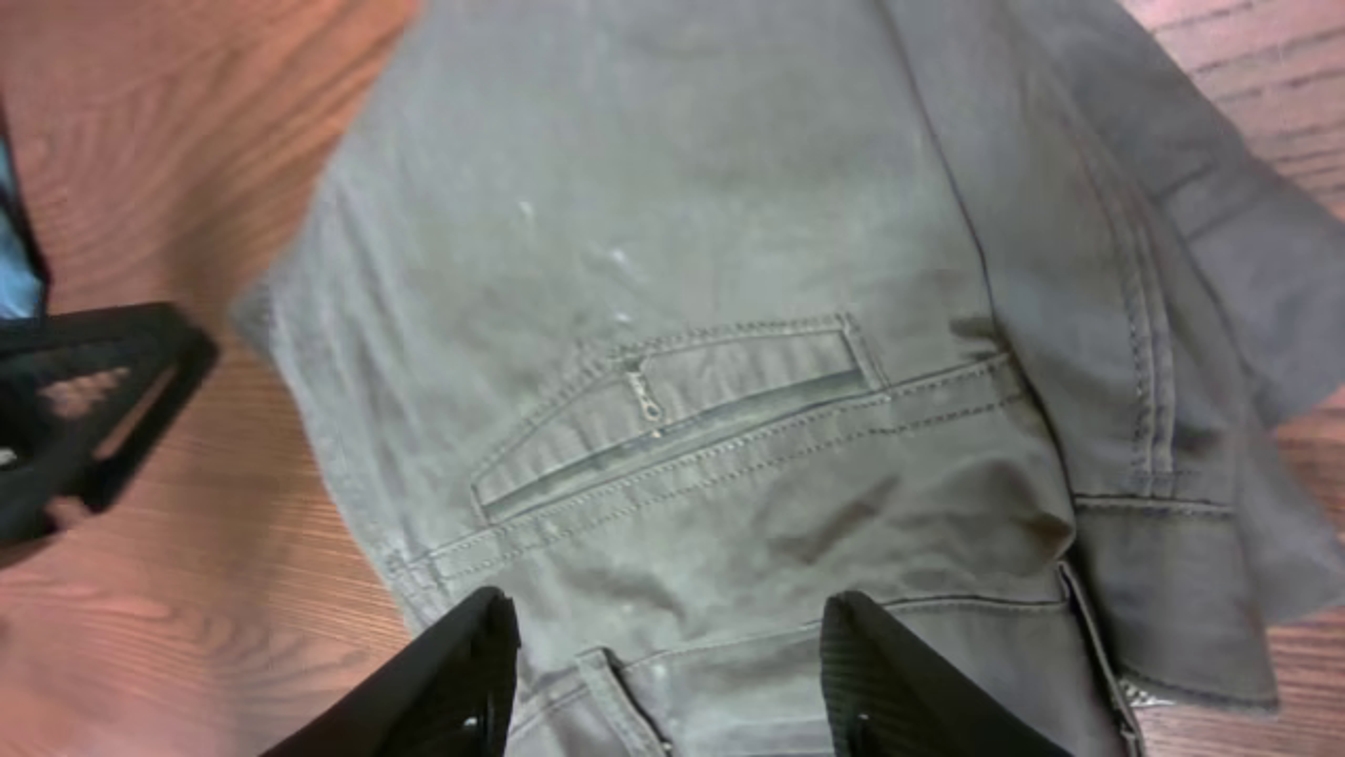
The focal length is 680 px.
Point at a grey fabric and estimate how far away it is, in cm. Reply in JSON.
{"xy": [740, 318], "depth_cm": 20.1}
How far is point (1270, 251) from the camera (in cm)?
14.5
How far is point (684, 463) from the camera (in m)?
0.218
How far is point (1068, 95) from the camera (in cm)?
15.4
